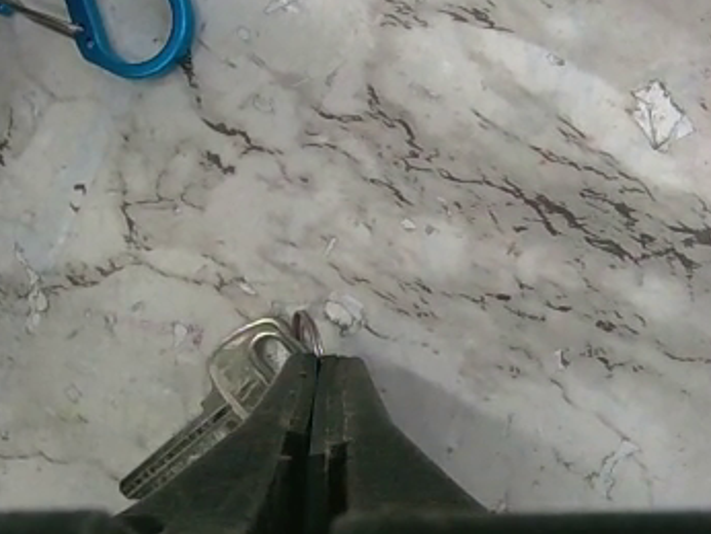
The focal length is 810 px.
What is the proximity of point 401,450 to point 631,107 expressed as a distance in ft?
0.270

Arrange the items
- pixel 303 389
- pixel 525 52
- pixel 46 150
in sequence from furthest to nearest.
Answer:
1. pixel 46 150
2. pixel 525 52
3. pixel 303 389

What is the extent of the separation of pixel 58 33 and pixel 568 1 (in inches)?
3.98

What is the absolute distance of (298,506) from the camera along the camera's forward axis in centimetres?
8.5

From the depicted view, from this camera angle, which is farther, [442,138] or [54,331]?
[54,331]

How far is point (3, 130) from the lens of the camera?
0.558ft

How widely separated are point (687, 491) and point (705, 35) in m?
0.083

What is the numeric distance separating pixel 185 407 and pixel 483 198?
0.244ft

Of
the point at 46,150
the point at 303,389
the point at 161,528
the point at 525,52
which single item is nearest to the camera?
the point at 161,528

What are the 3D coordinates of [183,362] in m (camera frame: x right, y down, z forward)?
(-0.035, 0.020, 0.167)

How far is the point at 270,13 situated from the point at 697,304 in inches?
3.81

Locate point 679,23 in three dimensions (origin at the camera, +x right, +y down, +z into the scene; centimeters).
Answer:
(5.7, -4.3, 14.2)

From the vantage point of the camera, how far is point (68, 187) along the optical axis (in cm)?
16.8

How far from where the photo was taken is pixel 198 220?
16.3cm

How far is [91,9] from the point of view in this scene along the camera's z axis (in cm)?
16.1

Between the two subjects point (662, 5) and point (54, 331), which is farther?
point (54, 331)

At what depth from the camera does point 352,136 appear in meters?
0.155

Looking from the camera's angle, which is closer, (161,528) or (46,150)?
(161,528)

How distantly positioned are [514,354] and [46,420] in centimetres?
10.1

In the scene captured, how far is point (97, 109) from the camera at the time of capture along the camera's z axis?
165mm

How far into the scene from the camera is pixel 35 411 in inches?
6.90

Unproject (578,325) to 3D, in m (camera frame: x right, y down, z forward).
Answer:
(0.042, 0.011, 0.150)

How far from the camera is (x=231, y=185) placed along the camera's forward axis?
6.35 inches
